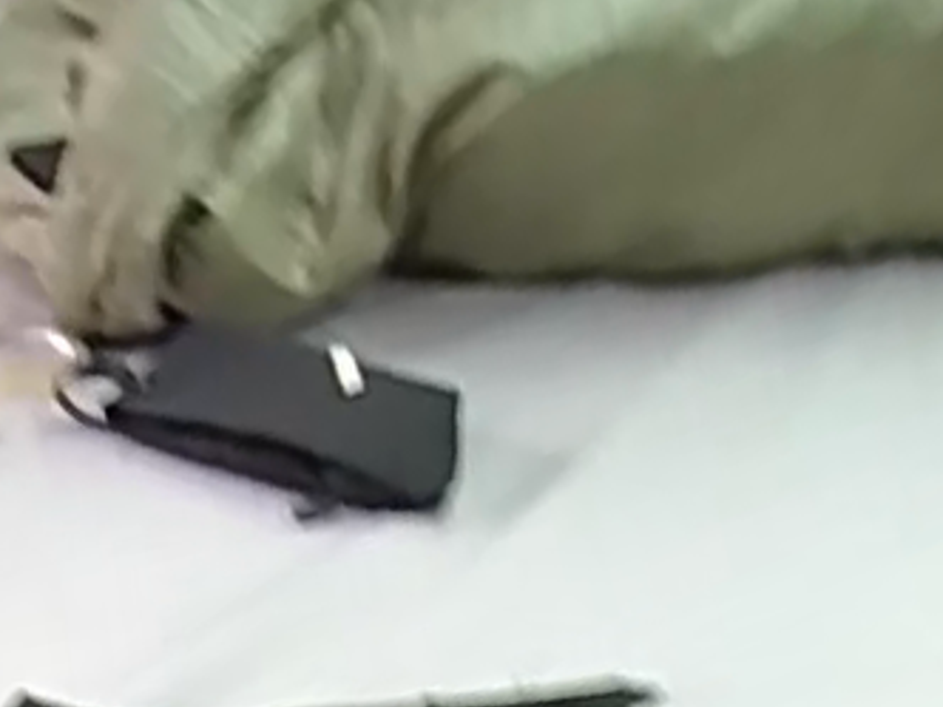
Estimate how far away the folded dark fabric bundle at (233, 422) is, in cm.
94.0
